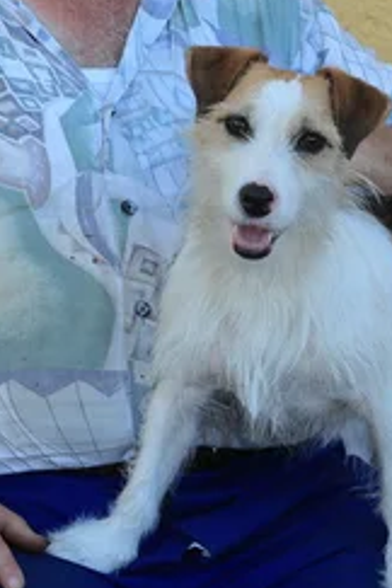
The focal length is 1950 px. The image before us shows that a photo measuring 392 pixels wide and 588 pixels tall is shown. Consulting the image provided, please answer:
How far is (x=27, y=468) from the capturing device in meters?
2.75

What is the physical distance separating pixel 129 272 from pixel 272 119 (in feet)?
1.46

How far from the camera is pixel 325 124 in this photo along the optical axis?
2.51 meters

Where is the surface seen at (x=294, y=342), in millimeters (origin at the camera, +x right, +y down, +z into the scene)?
(132, 65, 2624)

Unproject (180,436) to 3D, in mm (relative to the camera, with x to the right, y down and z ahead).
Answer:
(-22, 199, 2732)

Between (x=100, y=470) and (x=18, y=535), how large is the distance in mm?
290

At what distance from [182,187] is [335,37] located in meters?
0.43

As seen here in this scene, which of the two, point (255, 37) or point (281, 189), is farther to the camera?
point (255, 37)

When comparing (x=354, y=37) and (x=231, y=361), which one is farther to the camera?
(x=354, y=37)

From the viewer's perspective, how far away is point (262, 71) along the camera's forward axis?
254cm

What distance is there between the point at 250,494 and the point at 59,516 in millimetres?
269

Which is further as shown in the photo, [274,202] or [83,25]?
[83,25]

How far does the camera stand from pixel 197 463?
2.84 meters

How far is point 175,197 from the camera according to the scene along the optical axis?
289cm

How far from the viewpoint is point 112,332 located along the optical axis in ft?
9.18

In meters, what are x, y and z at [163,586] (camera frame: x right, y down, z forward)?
(-0.04, 0.39, 2.64)

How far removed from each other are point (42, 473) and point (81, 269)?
0.29 m

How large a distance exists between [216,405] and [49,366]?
0.24m

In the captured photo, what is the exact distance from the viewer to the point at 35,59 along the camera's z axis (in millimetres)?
2848

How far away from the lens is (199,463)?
2.84 m

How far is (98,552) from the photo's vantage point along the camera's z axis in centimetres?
261
